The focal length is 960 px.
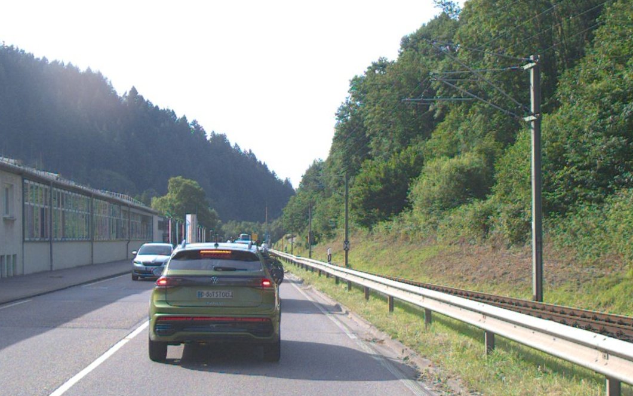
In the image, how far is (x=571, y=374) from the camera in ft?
33.7

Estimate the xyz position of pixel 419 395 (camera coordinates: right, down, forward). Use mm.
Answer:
(1073, 1965, 10105)

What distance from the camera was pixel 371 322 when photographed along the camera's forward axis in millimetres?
18748

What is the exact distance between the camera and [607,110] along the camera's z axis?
44.0 meters

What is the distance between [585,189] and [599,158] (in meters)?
1.78

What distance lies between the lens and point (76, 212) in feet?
167

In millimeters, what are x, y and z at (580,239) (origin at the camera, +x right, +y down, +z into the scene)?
(11732, 1767, 43835)

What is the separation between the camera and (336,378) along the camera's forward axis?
1127cm

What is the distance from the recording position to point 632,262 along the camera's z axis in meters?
37.6

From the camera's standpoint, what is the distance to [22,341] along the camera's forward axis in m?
14.6

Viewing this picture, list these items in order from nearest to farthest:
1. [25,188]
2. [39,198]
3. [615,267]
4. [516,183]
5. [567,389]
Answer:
[567,389] → [615,267] → [39,198] → [25,188] → [516,183]

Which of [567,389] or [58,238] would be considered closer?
[567,389]

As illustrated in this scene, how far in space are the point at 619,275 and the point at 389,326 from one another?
21516 mm

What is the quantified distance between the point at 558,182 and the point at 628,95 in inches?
233

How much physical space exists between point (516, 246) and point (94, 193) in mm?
24511

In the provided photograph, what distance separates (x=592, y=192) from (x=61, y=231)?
2523cm

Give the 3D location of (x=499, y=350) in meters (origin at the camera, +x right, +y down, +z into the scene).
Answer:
(2.40, 1.91, 12.75)

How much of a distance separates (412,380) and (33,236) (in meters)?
32.1

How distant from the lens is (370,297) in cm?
2396

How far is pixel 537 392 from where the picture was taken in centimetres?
931

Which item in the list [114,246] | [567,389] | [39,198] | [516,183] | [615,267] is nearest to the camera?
[567,389]

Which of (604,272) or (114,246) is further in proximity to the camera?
(114,246)

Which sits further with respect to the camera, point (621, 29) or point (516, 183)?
point (516, 183)
